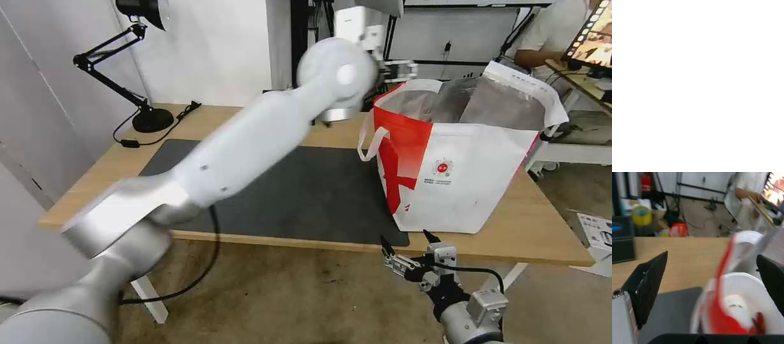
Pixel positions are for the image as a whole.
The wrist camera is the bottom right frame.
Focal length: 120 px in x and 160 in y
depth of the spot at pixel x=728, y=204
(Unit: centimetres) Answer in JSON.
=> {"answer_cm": 201.6}
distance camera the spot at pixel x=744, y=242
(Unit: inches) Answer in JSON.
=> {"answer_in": 12.2}
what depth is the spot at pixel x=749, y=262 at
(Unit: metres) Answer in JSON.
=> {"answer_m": 0.359}
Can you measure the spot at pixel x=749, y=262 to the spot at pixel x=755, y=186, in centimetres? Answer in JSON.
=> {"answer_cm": 181.3}
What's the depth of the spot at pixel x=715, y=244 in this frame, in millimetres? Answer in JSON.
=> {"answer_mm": 728}
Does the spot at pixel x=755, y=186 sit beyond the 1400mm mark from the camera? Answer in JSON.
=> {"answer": true}
